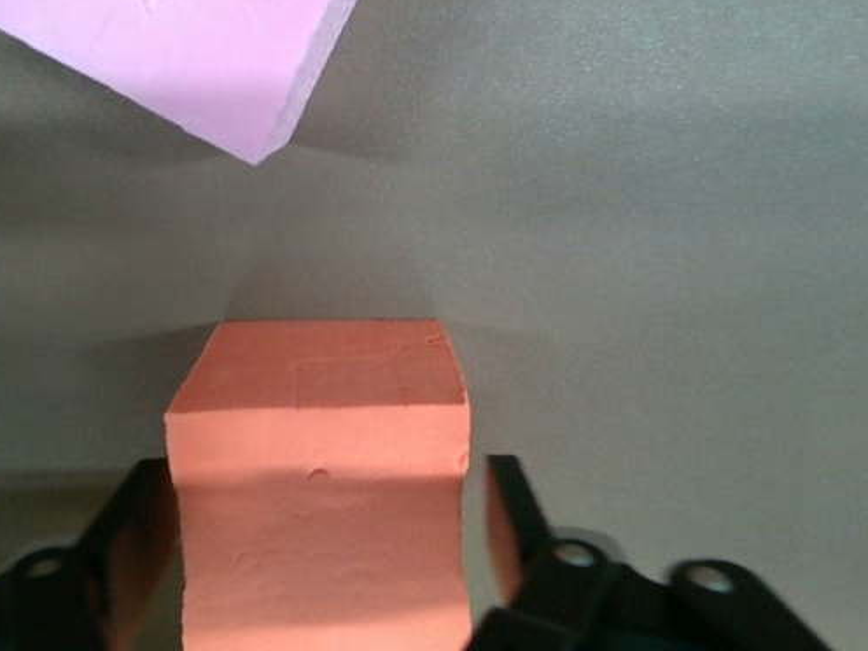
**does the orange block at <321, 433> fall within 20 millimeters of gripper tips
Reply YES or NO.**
NO

